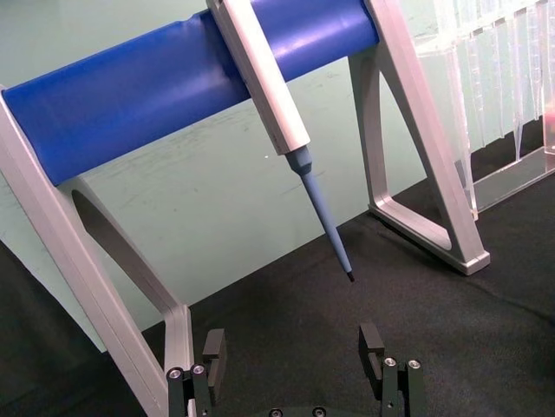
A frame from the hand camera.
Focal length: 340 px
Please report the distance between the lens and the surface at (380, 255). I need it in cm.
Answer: 35.6 cm
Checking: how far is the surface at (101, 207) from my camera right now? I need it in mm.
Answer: 296 mm
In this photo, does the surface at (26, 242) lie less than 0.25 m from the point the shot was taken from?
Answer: Nope
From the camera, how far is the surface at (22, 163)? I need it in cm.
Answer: 21.7 cm
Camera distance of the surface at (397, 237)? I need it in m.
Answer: 0.371 m
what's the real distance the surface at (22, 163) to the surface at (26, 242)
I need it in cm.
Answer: 47.3 cm
